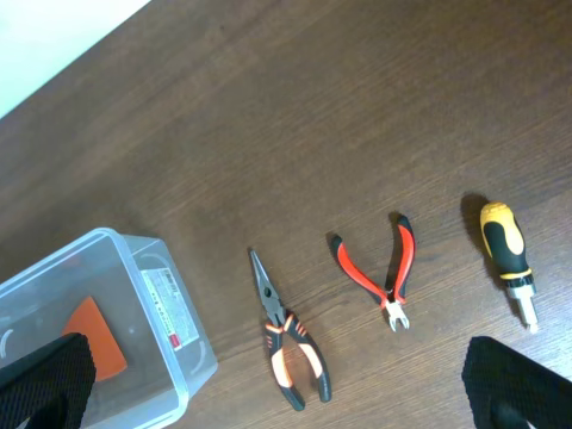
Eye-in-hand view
[INFO] gripper tip distance to the red-handled pliers at [391, 297] (inches): 11.9
[INFO] left or right from the gripper to the handle at [348, 267]: right
[INFO] forward reach from fingertips to the handle at [348, 267] (inches): 9.9
